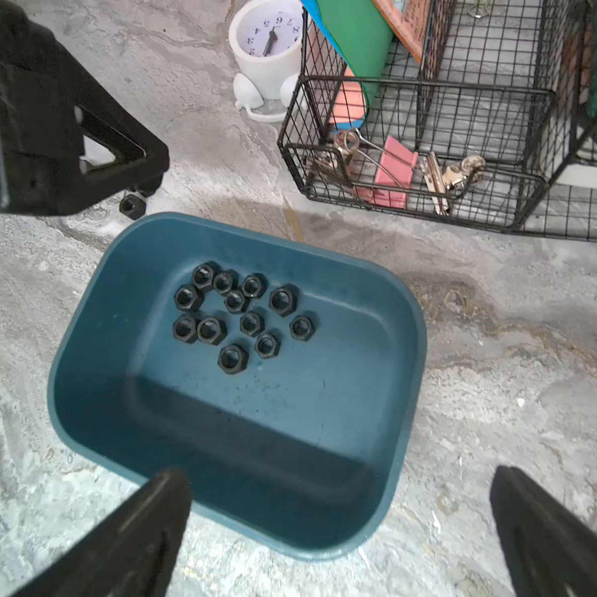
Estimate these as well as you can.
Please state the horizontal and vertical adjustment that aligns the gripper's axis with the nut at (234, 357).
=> The sideways and vertical offset from the gripper's axis to the nut at (234, 357) is 3.7 inches to the left and 3.2 inches down.
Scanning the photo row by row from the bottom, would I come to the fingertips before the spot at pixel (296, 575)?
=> No.
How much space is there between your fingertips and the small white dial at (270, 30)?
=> The gap from the gripper tips to the small white dial at (270, 30) is around 15.7 inches.
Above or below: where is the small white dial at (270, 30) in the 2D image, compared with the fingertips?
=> In the 2D image, the small white dial at (270, 30) is above the fingertips.
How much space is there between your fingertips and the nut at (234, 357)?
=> The gap from the gripper tips to the nut at (234, 357) is around 8.1 inches.
